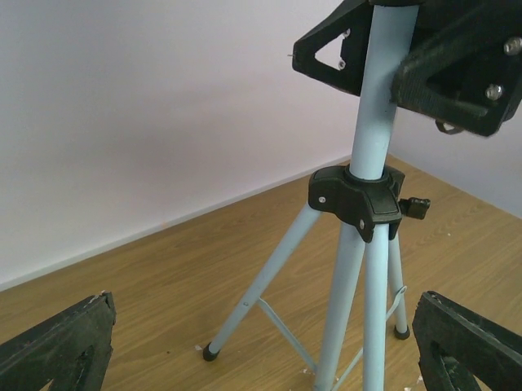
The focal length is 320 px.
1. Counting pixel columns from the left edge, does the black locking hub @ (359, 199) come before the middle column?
No
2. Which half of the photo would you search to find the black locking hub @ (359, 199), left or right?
Right
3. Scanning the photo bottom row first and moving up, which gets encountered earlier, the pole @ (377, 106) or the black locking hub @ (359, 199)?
The black locking hub
